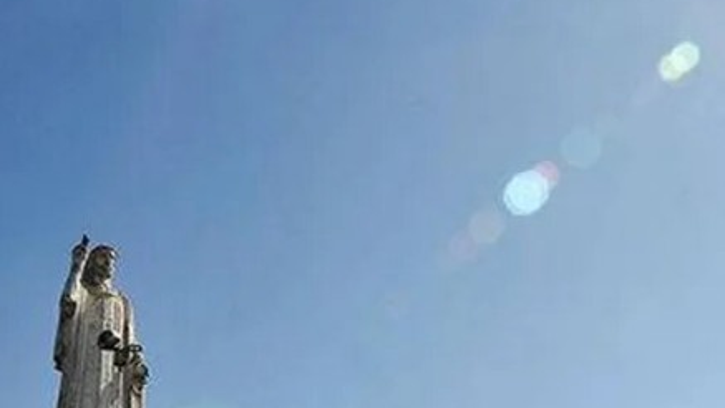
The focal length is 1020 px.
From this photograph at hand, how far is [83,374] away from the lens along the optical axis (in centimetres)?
3793

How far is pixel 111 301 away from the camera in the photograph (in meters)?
40.0

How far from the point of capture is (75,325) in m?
38.8

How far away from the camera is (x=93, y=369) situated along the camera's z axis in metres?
38.1

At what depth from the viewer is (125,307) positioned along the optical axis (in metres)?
40.4
